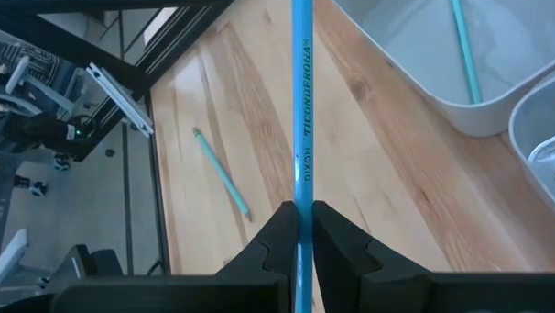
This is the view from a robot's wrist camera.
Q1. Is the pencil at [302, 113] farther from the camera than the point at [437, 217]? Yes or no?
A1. no

